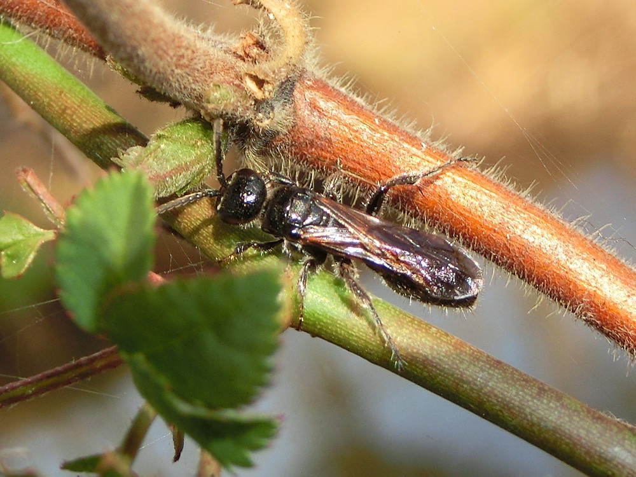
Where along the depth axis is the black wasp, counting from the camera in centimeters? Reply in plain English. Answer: Estimated at 3.2 cm.
